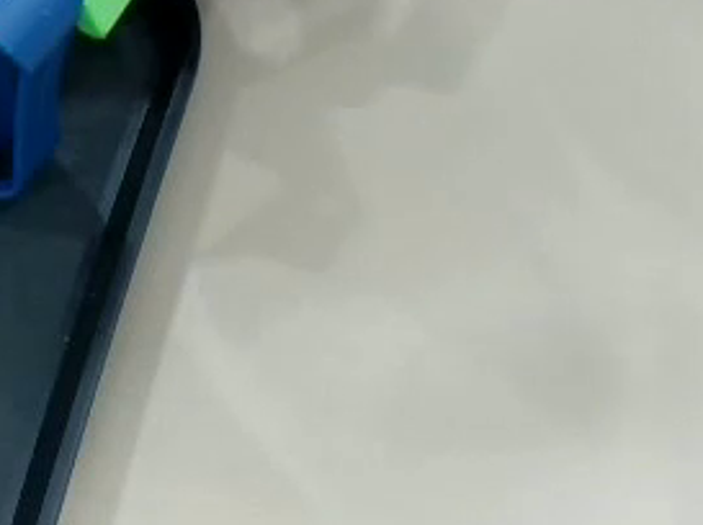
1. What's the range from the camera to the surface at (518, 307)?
~0.279 meters
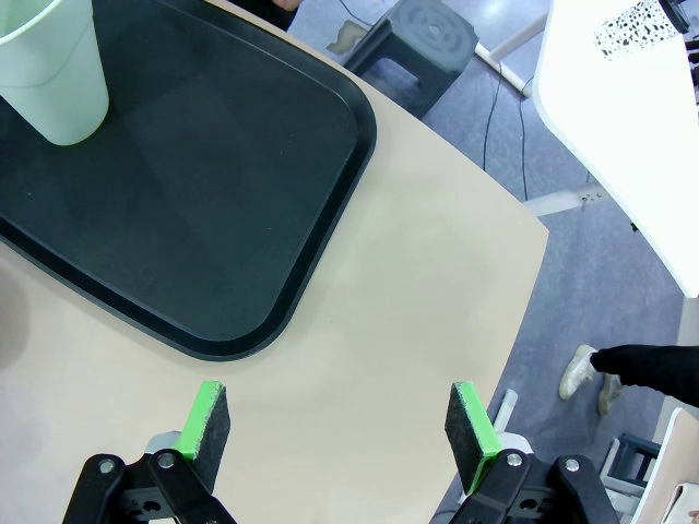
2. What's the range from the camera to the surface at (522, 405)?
~1.482 meters
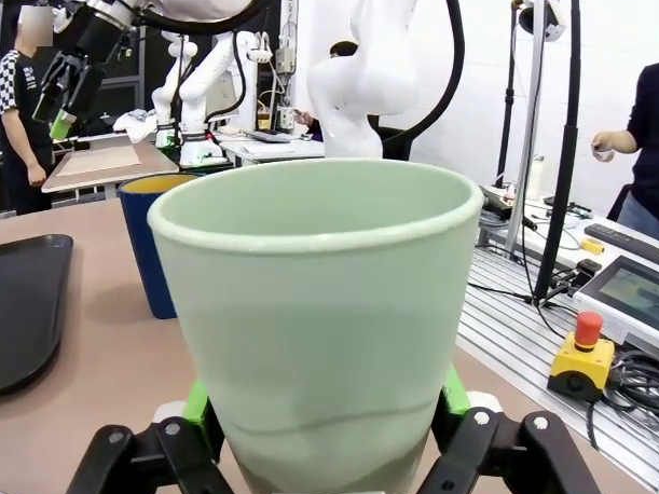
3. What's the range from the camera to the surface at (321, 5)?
~3.730 meters
